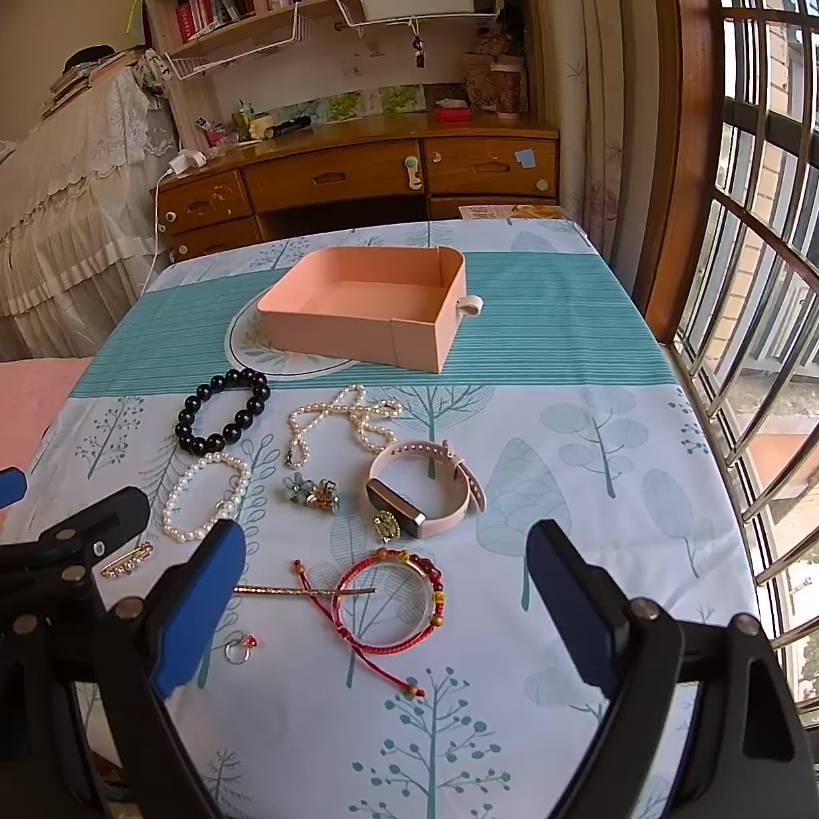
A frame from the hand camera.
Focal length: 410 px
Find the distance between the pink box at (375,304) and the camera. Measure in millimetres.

Roughly 407 mm.

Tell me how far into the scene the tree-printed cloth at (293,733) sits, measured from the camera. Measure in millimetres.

Roughly 164 mm from the viewpoint.

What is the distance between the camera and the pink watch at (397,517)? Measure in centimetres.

That's 23.2 cm.

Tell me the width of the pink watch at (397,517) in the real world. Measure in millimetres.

64 mm

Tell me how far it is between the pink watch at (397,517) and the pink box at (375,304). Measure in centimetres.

24.7 cm

